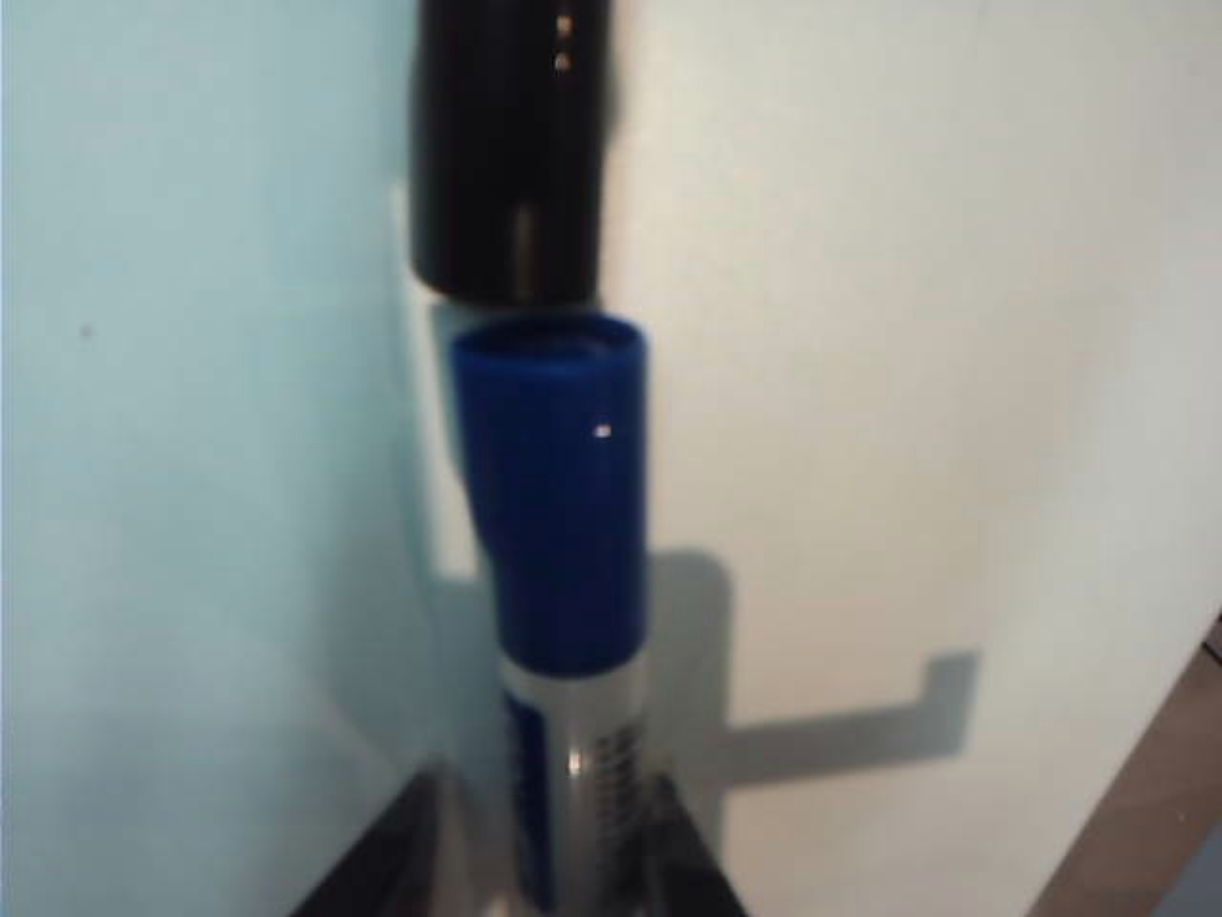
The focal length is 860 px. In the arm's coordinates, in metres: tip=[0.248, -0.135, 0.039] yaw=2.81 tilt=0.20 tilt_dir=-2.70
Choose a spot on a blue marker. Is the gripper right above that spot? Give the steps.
Blue marker: at (548, 386)
Spot straight below the gripper: (542, 808)
Gap right in the image ≈ 0.001 m
Gap up in the image ≈ 0.049 m
Image right, in the arm's axes = (cos(yaw), sin(yaw)) = (cos(2.81), sin(2.81)) = (-0.946, 0.326)
Image up, in the arm's axes = (-sin(yaw), cos(yaw)) = (-0.326, -0.946)
Move = gap right × image right + gap up × image up = 0.001 × (-0.946, 0.326) + 0.049 × (-0.326, -0.946) = (-0.017, -0.046) m
Target = tip + move = (0.248, -0.135) + (-0.017, -0.046) = (0.231, -0.181) m
Length of the move = √((-0.017)² + (-0.046)²) = 0.049 m
Lined up (within 0.02 m)? 0.049 ≥ 0.02, so no
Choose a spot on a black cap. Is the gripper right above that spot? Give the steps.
Black cap: at (510, 71)
Spot straight below the gripper: (542, 808)
Gap right in the image ≈ -0.002 m
Gap up in the image ≈ 0.073 m
Image right, in the arm's axes = (cos(yaw), sin(yaw)) = (cos(2.81), sin(2.81)) = (-0.946, 0.326)
Image up, in the arm's axes = (-sin(yaw), cos(yaw)) = (-0.326, -0.946)
Move = gap right × image right + gap up × image up = -0.002 × (-0.946, 0.326) + 0.073 × (-0.326, -0.946) = (-0.022, -0.070) m
Target = tip + move = (0.248, -0.135) + (-0.022, -0.070) = (0.226, -0.205) m
Length of the move = √((-0.022)² + (-0.070)²) = 0.073 m
Lined up (within 0.02 m)? 0.073 ≥ 0.02, so no
